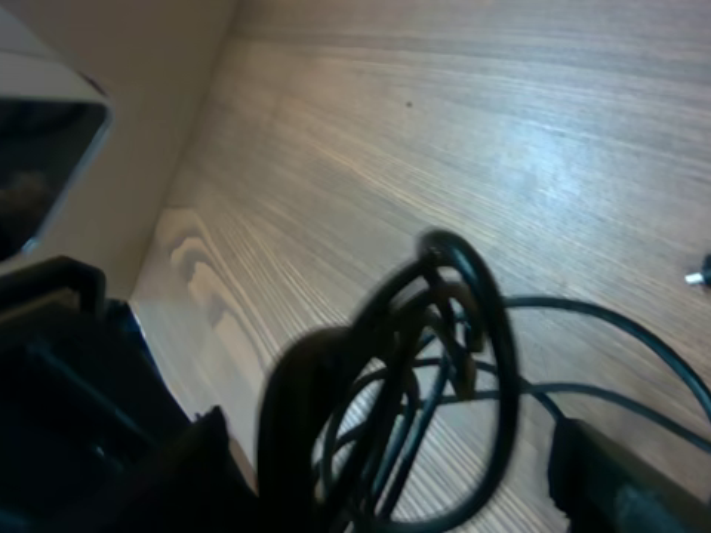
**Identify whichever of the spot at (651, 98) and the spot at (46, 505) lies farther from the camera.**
The spot at (651, 98)

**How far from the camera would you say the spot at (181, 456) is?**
Around 3.0 inches

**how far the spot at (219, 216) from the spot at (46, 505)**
Around 25.4 inches

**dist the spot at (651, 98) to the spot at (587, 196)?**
Around 2.8 inches

